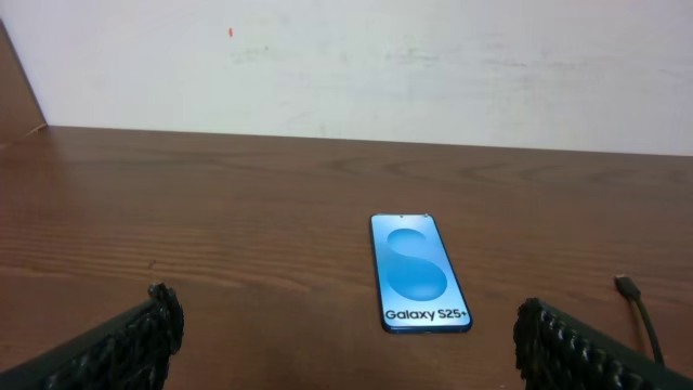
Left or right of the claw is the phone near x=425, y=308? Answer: Right, no doubt.
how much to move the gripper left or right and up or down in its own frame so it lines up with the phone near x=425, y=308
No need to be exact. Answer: It's 6cm right and 14cm down.
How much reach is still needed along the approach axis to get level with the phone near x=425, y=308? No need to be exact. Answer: 15cm.
